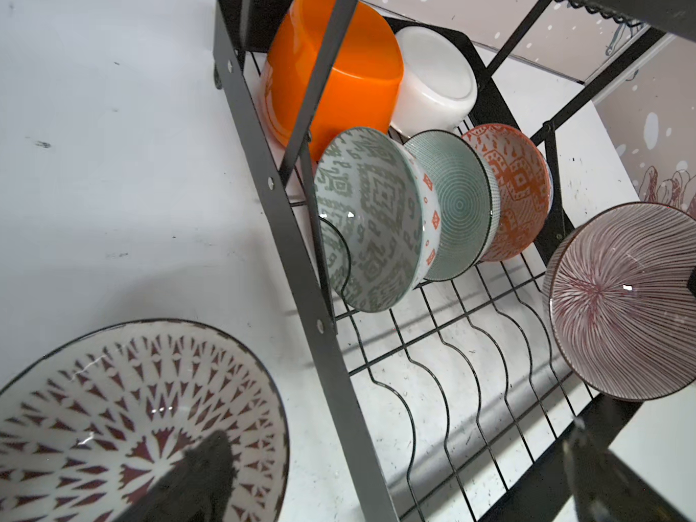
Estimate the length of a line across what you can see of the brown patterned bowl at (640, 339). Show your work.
Actual size ≈ 11.7 cm
Edges: (633, 203), (633, 400)
Apparent size = 400 - 203 = 197 px
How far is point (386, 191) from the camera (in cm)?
27.6
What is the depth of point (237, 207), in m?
0.273
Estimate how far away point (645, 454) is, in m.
0.378
